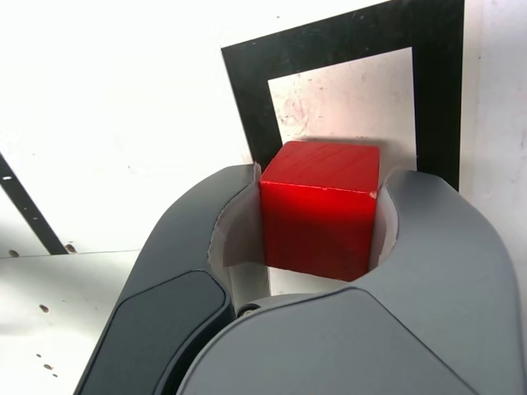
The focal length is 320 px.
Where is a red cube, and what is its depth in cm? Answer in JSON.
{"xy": [317, 185], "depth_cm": 10.5}
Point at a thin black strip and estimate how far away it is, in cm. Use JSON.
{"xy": [19, 191], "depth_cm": 22.6}
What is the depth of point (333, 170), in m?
0.114
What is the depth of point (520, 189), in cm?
14.7
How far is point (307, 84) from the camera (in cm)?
14.5
